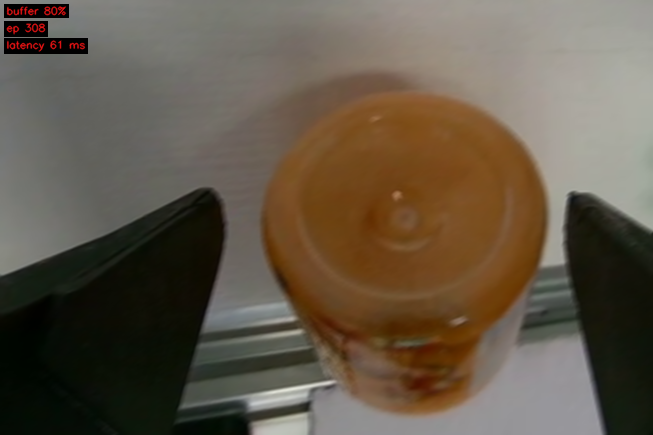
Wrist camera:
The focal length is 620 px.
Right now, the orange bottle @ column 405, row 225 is 0.6 inches from the gripper tips.
